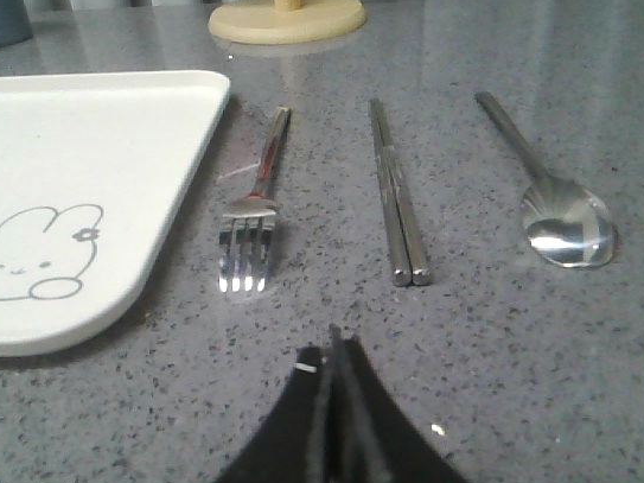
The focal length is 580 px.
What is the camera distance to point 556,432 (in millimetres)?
167

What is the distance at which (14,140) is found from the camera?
358 mm

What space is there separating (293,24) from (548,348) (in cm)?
40.0

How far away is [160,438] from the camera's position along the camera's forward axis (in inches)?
6.84

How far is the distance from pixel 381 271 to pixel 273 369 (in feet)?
0.210

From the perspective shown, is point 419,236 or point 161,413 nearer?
point 161,413

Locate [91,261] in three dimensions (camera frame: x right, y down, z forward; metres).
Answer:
(-0.097, 0.008, 0.248)

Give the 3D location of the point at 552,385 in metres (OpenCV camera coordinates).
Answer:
(0.071, 0.044, 0.182)

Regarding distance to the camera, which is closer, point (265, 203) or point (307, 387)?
point (307, 387)

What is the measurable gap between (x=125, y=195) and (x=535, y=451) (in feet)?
0.724

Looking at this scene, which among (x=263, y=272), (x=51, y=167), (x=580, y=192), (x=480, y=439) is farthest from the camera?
(x=51, y=167)

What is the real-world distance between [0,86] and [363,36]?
29.0 centimetres

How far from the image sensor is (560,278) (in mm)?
223

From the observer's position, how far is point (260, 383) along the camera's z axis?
0.189m

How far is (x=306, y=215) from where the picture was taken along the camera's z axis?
0.271 meters

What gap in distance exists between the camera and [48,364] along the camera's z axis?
202 mm

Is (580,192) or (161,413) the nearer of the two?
(161,413)

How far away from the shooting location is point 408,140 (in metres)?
0.330

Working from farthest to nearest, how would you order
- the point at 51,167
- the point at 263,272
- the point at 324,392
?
the point at 51,167, the point at 263,272, the point at 324,392

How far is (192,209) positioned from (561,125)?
21.2 cm

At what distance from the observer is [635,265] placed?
0.744 feet

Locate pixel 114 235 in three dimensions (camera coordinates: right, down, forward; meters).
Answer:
(-0.093, -0.003, 0.264)

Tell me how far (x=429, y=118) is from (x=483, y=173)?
0.075 m
